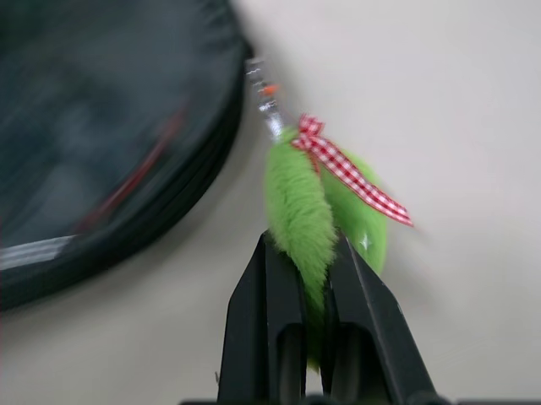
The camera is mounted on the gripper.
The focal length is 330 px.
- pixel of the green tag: (317, 216)
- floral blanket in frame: no
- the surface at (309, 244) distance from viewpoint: 7.0 centimeters
